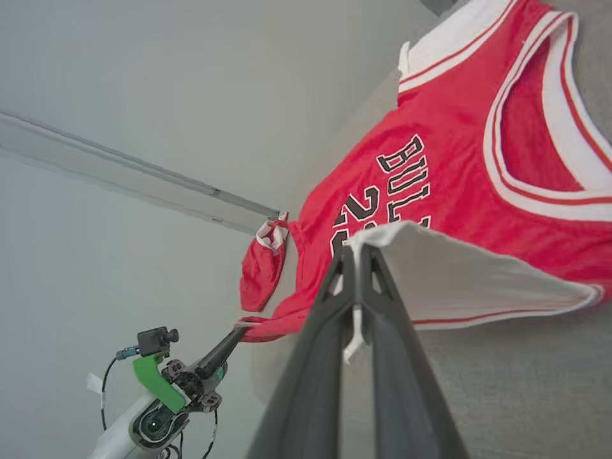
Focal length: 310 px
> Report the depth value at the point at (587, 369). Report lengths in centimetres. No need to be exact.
About 14 cm.
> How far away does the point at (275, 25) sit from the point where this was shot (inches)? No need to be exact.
Roughly 27 in from the viewpoint.
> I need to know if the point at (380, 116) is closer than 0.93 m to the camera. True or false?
true
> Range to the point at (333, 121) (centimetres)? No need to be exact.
It's roughly 87 cm from the lens.
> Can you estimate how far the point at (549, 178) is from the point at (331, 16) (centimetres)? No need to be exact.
Looks like 64 cm.
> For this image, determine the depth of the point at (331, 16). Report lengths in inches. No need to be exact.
25 in or so.
